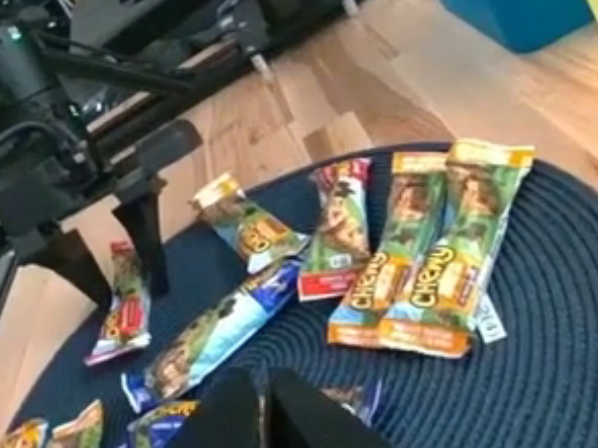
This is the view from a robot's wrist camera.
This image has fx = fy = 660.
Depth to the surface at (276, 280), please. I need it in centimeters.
37.6 centimeters
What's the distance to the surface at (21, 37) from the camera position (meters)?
0.399 meters
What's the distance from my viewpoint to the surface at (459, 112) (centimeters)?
45.6 centimeters
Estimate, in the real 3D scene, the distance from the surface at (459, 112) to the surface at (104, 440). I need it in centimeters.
30.6 centimeters
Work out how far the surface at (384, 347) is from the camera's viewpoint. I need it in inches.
12.3 inches
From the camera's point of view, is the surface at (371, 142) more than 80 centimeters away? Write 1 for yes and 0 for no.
0
